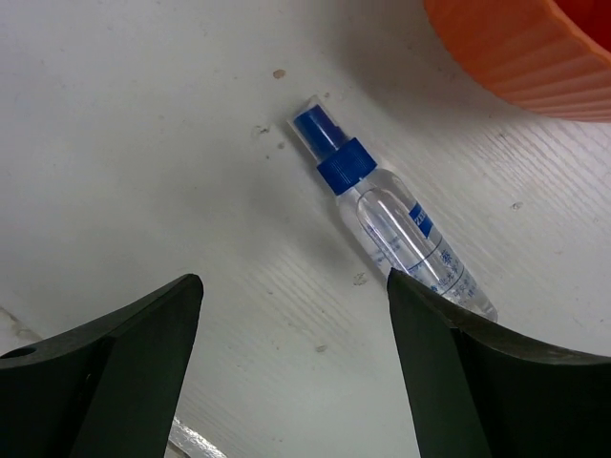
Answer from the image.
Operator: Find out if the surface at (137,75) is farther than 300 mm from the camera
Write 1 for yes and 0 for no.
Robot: 0
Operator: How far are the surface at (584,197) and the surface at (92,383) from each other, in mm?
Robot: 208
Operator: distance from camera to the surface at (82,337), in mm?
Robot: 84
